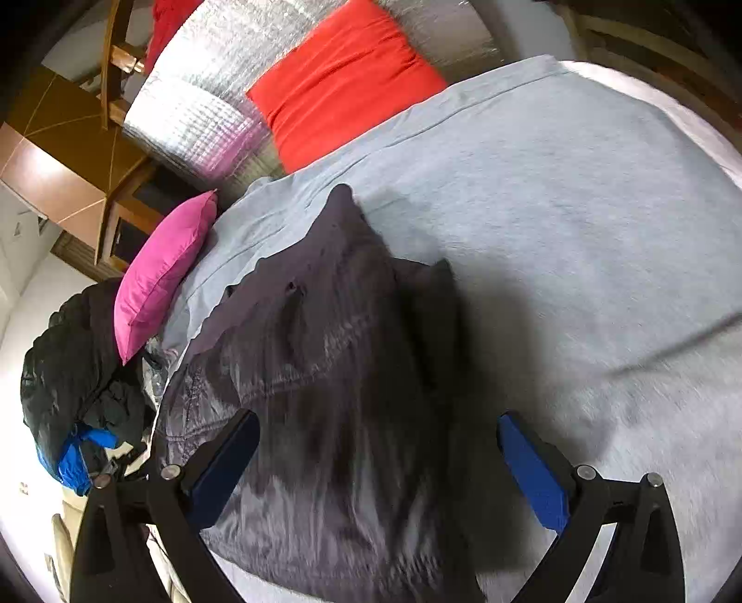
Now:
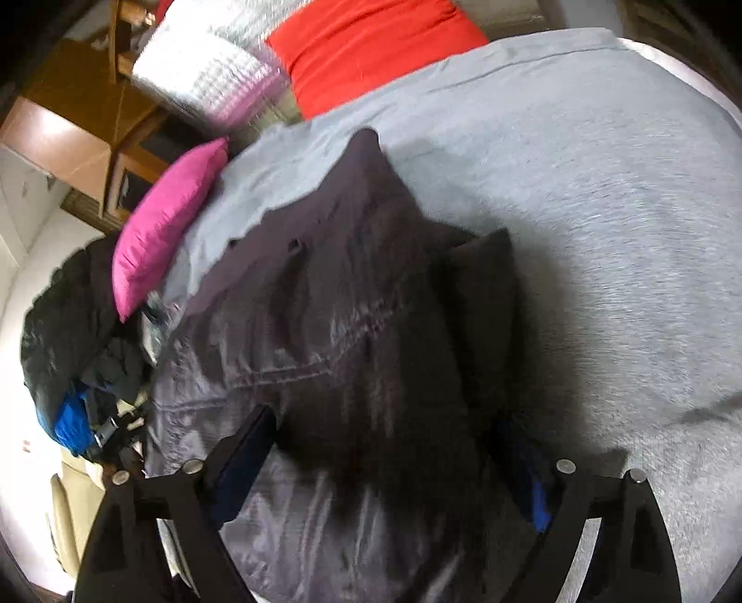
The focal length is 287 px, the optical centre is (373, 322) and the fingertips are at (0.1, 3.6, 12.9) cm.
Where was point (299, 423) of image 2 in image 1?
[302, 419]
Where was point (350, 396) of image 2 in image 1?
[342, 392]
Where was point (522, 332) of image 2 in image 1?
[469, 332]
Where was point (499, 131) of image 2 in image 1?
[450, 176]
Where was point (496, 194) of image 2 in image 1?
[444, 232]
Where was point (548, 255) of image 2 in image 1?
[484, 273]
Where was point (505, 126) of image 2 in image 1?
[455, 170]
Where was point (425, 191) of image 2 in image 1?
[391, 235]
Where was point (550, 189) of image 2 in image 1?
[487, 221]
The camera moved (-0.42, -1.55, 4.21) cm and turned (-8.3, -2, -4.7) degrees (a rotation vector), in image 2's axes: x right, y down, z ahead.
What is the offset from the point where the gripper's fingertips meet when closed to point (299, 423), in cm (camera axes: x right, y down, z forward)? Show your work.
Same point in image 1: (302, 419)
Lens distortion: small
Without the rotation = (302, 419) rotated by (8.3, 2, 4.7) degrees = (309, 369)
Disparity in y = 369 - 423 = -54 px
Pixels from centre = 369 - 322 = 47 px
Depth = (focal length * move down - pixels from centre * move ahead) / disparity = (287 * (-1.55) - 47 * 4.21) / (-54) = (-444.85 - 197.87) / (-54) = -642.72 / (-54) = 11.9 cm
Right of the camera ≈ -3.3 cm
Down from the camera ≈ 4.5 cm
Offset = (right, down, depth) - fingertips = (-3.3, 4.5, 11.9) - (0.1, 3.6, 12.9) = (-3.4, 0.9, -1.0) cm
Would the fingertips close on that exact spot? maybe
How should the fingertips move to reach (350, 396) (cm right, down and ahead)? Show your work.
Same point in image 1: (342, 392)
Lens distortion: small
Without the rotation = (342, 392) rotated by (8.3, 2, 4.7) degrees = (349, 347)
Disparity in y = 347 - 396 = -49 px
Pixels from centre = 347 - 322 = 25 px
Depth = (focal length * move down - pixels from centre * move ahead) / disparity = (287 * (-1.55) - 25 * 4.21) / (-49) = (-444.85 - 105.25) / (-49) = -550.1 / (-49) = 11.2 cm
Right of the camera = (x - centre x) * depth / focal length = (350 - 373) * 11.2 / 287 = -0.9 cm
Down from the camera = (y - centre y) * depth / focal length = (396 - 322) * 11.2 / 287 = 2.9 cm
Offset = (right, down, depth) - fingertips = (-0.9, 2.9, 11.2) - (0.1, 3.6, 12.9) = (-1.0, -0.7, -1.7) cm
Would the fingertips close on that exact spot? maybe
